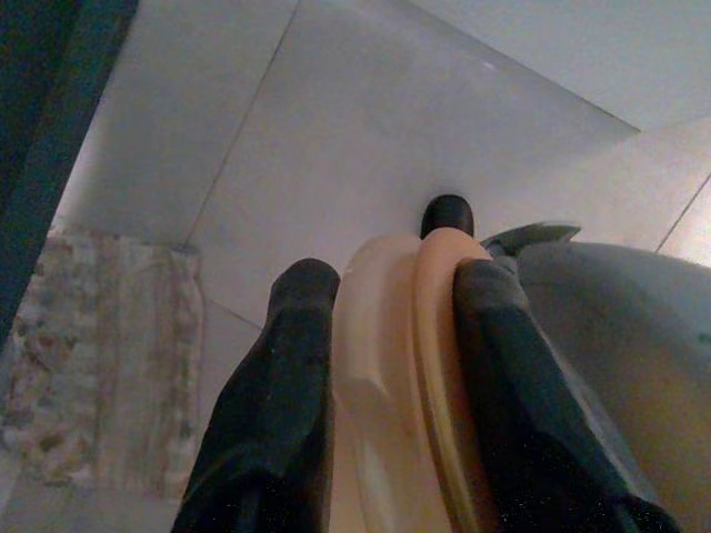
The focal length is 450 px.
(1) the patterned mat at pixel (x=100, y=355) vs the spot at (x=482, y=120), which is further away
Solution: the patterned mat at pixel (x=100, y=355)
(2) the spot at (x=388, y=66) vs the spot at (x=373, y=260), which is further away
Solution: the spot at (x=388, y=66)
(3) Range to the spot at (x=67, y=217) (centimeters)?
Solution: about 64.7 centimetres
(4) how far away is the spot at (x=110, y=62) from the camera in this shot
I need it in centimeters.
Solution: about 59.1 centimetres
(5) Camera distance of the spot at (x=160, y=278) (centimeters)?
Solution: about 66.7 centimetres
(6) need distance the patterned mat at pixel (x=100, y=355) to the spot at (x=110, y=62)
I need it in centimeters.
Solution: about 42.2 centimetres
